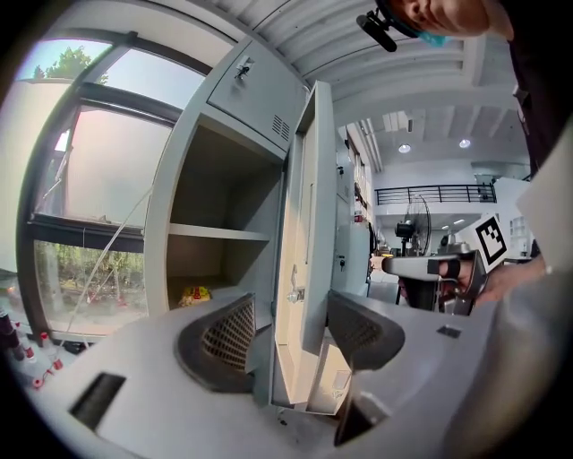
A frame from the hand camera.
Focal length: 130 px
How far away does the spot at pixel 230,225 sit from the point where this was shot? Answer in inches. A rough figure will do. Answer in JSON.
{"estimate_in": 20}
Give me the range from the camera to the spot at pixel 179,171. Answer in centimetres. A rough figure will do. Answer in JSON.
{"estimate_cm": 17}
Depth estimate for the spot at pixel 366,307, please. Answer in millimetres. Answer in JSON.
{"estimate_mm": 69}
